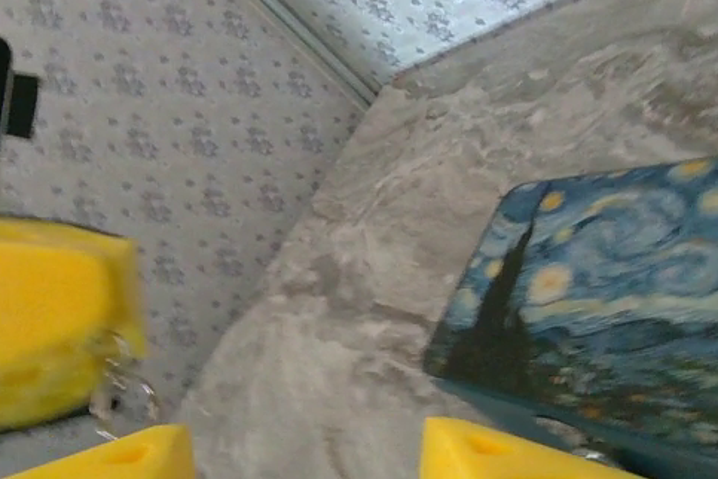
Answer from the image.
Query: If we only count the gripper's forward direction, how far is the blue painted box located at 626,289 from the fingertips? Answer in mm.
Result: 137 mm
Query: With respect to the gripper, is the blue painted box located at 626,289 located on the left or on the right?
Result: Right
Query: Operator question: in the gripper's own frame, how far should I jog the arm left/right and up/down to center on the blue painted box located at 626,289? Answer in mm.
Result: Right by 135 mm and down by 53 mm
